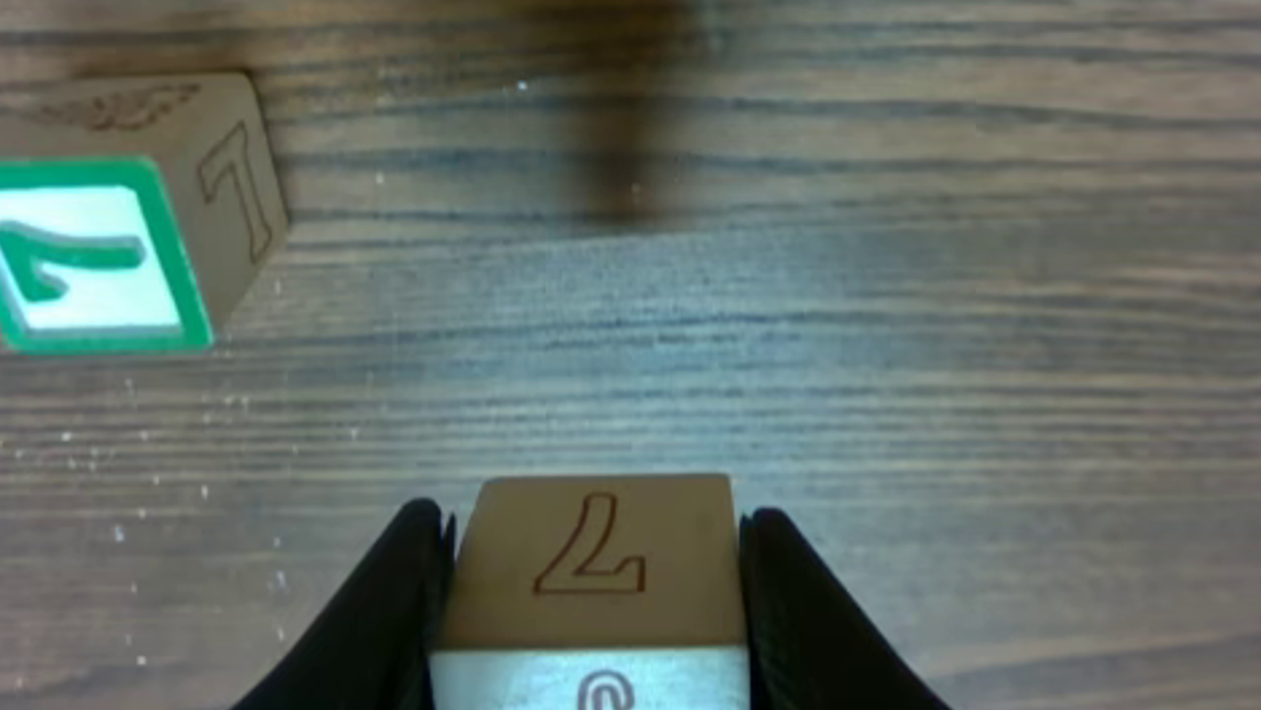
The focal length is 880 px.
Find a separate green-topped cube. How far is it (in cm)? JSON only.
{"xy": [108, 200], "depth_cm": 10.8}
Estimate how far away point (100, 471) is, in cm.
17.2
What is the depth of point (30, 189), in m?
0.107
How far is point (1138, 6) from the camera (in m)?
0.124
